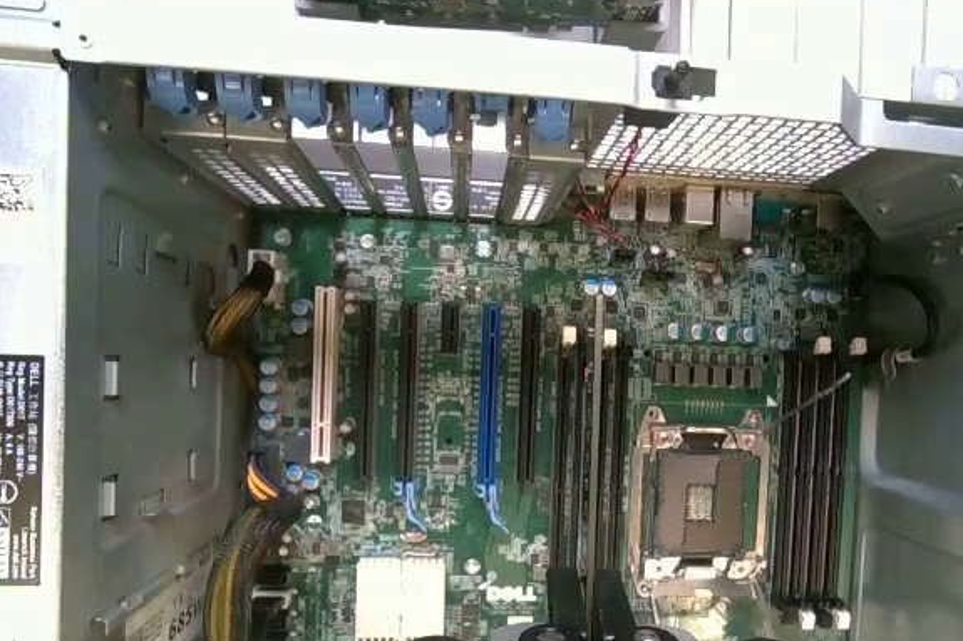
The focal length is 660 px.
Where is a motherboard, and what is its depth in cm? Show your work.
Position in the image: (494, 405)
Edge pixels: (255, 452), (856, 429)
Apparent size = √((856 − 255)² + (452 − 429)²) = 601 px
Actual size ≈ 31.5 cm
Depth = focal length × actual size ÷ apparent size = 660 × 31.5 ÷ 601 = 34.6 cm
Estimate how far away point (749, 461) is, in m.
0.358
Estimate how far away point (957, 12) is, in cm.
38.9
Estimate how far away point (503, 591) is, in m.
0.347
